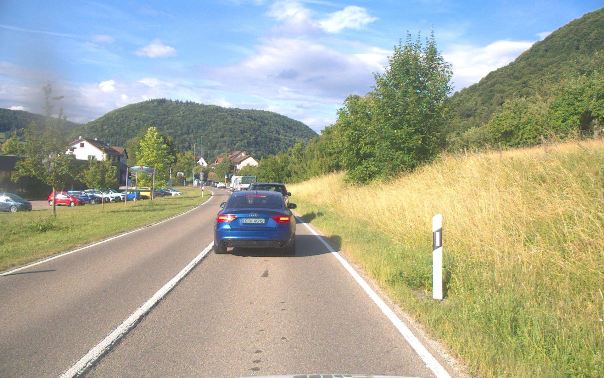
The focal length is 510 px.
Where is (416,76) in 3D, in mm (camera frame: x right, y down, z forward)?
(5768, -5440, 26610)

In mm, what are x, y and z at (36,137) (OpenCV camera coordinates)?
(-15189, -2575, 28524)

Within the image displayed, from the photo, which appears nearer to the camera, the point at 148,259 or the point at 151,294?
the point at 151,294

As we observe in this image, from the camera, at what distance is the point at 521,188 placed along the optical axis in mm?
11870

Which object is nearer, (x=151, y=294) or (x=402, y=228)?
(x=151, y=294)

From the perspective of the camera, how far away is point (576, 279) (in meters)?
6.71

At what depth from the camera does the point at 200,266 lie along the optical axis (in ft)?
31.4

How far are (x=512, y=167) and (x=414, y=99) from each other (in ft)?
33.2

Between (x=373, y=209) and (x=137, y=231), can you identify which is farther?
(x=373, y=209)

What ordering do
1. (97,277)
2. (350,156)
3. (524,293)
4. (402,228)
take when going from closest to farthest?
(524,293)
(97,277)
(402,228)
(350,156)

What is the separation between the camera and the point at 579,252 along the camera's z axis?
21.0 feet

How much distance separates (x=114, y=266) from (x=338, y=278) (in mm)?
4218

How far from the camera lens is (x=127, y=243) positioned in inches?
512

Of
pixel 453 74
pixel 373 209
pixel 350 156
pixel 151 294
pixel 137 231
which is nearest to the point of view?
pixel 151 294

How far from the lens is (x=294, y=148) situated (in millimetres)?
75816

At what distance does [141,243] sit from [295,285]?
6689 millimetres

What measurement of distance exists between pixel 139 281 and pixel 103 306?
169 cm

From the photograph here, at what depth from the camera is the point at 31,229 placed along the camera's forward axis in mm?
18790

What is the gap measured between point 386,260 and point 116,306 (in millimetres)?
4822

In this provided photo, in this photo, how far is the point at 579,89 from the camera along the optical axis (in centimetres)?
3528

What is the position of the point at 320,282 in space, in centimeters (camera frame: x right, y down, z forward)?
(21, 148, 818)

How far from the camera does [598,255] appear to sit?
627cm

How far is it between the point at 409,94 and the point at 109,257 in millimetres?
19718
